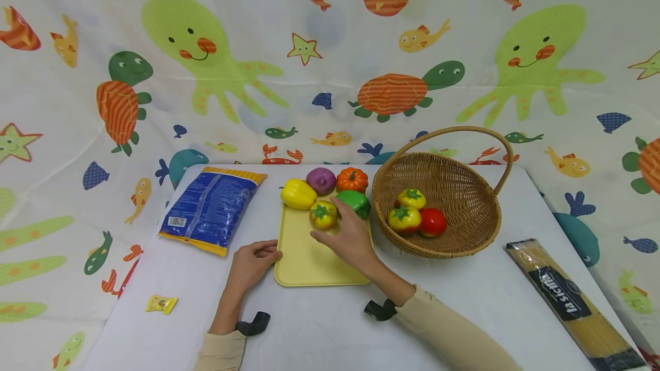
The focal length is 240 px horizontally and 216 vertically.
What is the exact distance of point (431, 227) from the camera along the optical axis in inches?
21.33

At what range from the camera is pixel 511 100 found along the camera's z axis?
21.12 inches

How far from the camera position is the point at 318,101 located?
0.54 meters

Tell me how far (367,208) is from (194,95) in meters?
0.48

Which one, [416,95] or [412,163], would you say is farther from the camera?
[412,163]

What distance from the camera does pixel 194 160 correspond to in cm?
72.4

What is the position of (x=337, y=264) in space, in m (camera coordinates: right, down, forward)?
(0.005, 0.196, 0.546)

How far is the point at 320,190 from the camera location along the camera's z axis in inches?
24.45

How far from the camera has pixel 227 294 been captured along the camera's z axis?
17.52 inches

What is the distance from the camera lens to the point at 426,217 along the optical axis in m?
0.56

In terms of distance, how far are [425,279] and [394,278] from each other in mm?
149

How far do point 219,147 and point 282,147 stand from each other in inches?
7.28

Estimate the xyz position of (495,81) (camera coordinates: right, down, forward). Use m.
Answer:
(0.328, -0.238, 0.496)

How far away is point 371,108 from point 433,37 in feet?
0.59

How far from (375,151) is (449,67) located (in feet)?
0.93

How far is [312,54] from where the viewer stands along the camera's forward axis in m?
0.45

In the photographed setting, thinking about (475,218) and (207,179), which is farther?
(207,179)

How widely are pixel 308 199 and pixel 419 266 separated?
310 mm

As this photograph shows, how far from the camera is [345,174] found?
62.3 cm

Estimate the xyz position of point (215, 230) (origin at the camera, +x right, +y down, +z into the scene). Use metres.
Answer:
(-0.277, 0.112, 0.556)
